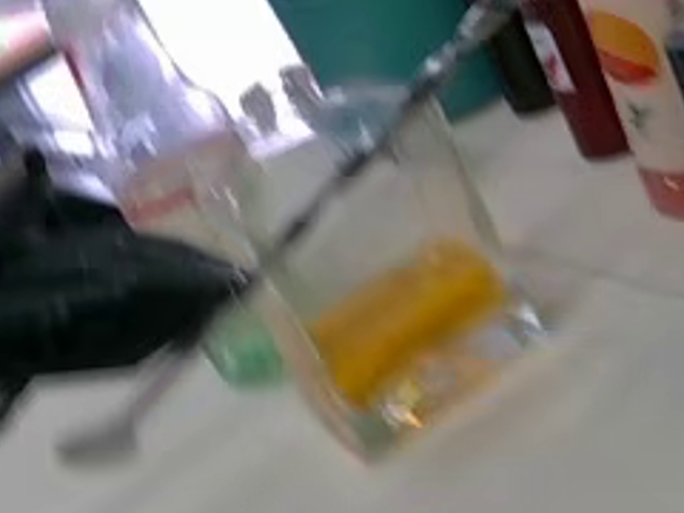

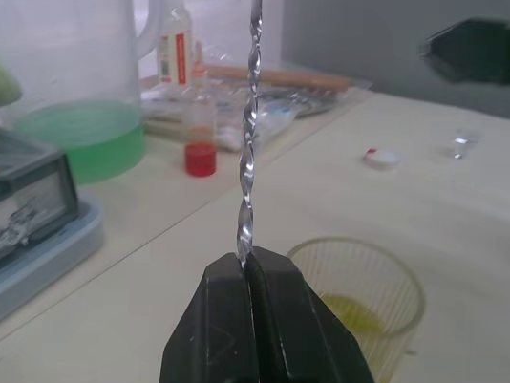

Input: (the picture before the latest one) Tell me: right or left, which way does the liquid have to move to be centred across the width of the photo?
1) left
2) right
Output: 1
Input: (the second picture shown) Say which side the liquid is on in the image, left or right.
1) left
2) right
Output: 1
